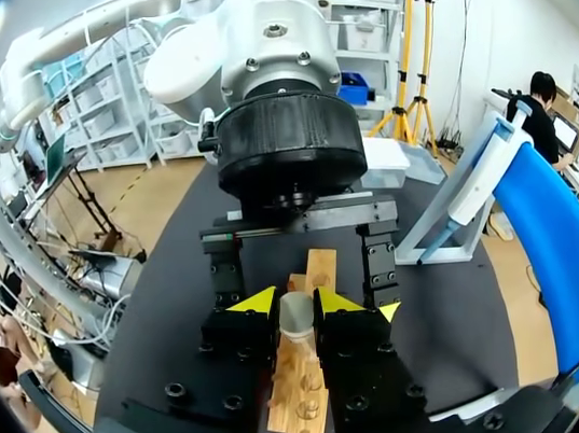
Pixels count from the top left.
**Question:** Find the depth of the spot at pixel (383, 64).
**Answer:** 65.5 in

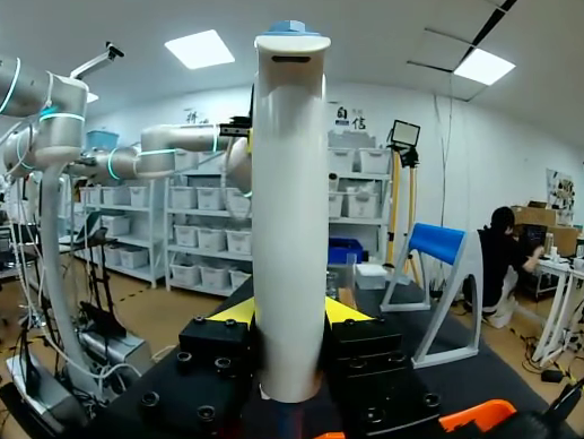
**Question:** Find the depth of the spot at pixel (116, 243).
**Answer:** 113.7 in

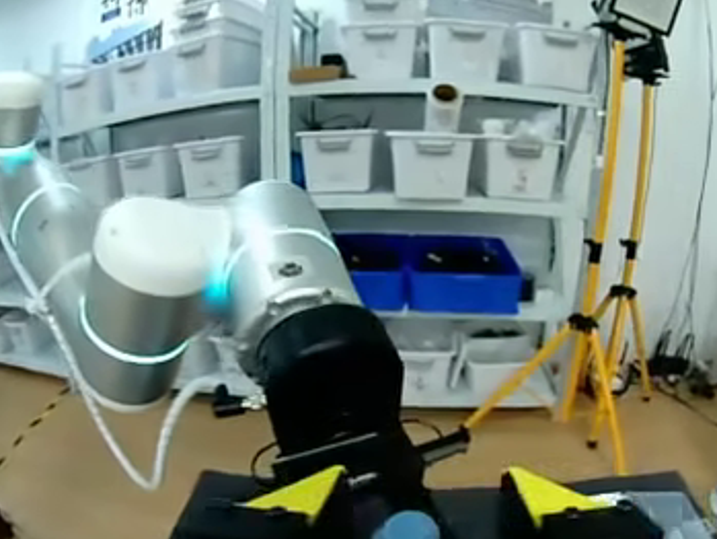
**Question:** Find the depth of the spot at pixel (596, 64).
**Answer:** 50.9 in

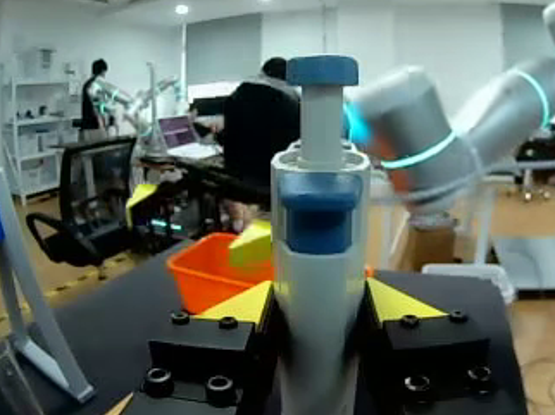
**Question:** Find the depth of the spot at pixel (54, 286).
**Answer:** 81.0 in

